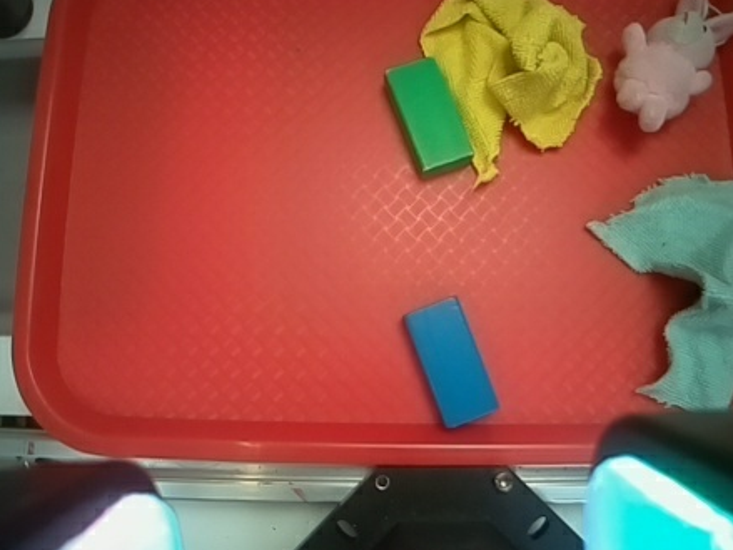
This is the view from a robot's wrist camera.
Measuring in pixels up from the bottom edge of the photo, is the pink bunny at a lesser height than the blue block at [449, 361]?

No

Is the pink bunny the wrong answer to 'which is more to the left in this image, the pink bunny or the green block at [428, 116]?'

Yes

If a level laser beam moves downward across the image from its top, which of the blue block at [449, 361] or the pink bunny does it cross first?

The pink bunny

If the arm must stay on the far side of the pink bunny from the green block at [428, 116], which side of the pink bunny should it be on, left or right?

Right

